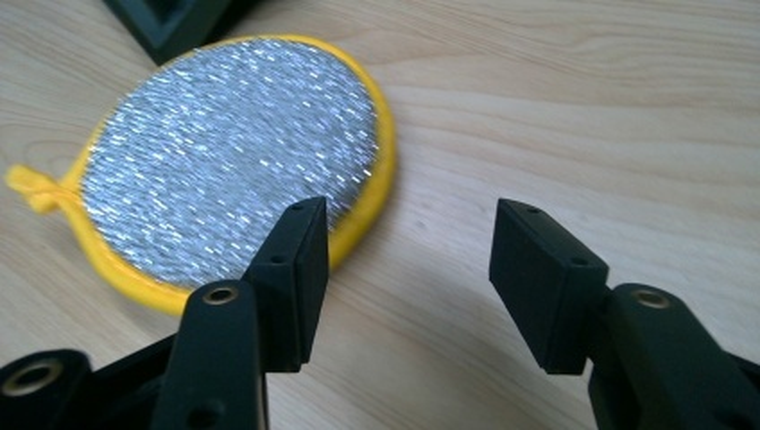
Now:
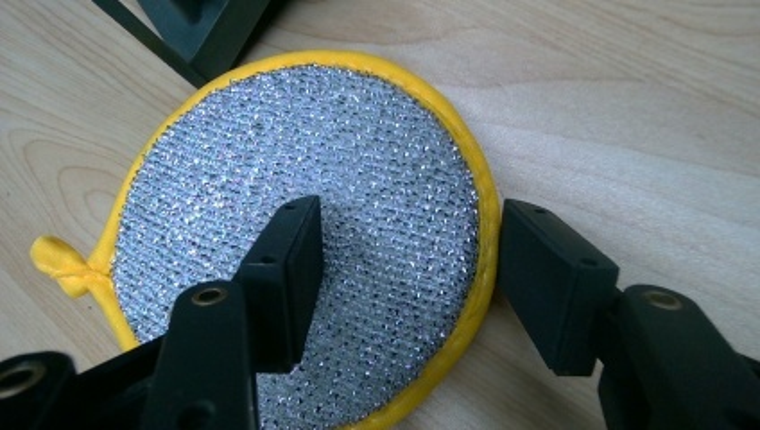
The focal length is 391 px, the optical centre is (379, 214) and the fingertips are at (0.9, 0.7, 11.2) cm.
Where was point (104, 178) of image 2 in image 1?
[70, 147]
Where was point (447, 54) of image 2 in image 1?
[356, 46]
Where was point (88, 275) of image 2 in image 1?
[59, 191]
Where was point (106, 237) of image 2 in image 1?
[77, 165]
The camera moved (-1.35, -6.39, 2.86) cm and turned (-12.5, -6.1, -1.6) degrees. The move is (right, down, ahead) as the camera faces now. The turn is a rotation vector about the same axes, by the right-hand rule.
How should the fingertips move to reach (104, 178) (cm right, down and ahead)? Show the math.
Match in image 1: (70, 147)
Lens distortion: small
With the camera's turn undone = (70, 147) rotated by (12.5, 6.1, 1.6) degrees = (119, 55)
Disparity in y = 55 − 178 = -123 px
Pixels from centre = 55 − 214 = -159 px
Depth = (focal length × move down − pixels from centre × move ahead) ÷ disparity = (391 × (-6.39) − (-159) × 2.86) ÷ (-123) = (-2498.49 − (-454.74)) ÷ (-123) = -2043.75 ÷ (-123) = 16.6 cm
Right of the camera = (x − centre x) × depth ÷ focal length = (104 − 379) × 16.6 ÷ 391 = -11.7 cm
Down from the camera = (y − centre y) × depth ÷ focal length = (178 − 214) × 16.6 ÷ 391 = -1.5 cm
Offset = (right, down, depth) − fingertips = (-11.7, -1.5, 16.6) − (0.9, 0.7, 11.2) = (-12.6, -2.2, 5.4) cm
Would the fingertips close on that exact spot? no
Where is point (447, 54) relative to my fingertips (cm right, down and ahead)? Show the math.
Match in image 1: (356, 46)
Lens distortion: small
With the camera's turn undone = (356, 46) rotated by (12.5, 6.1, 1.6) degrees = (404, -68)
Disparity in y = -68 − 54 = -122 px
Pixels from centre = -68 − 214 = -282 px
Depth = (focal length × move down − pixels from centre × move ahead) ÷ disparity = (391 × (-6.39) − (-282) × 2.86) ÷ (-122) = (-2498.49 − (-806.52)) ÷ (-122) = -1691.97 ÷ (-122) = 13.9 cm
Right of the camera = (x − centre x) × depth ÷ focal length = (447 − 379) × 13.9 ÷ 391 = 2.4 cm
Down from the camera = (y − centre y) × depth ÷ focal length = (54 − 214) × 13.9 ÷ 391 = -5.7 cm
Offset = (right, down, depth) − fingertips = (2.4, -5.7, 13.9) − (0.9, 0.7, 11.2) = (1.5, -6.4, 2.7) cm
Would the fingertips close on that exact spot? no
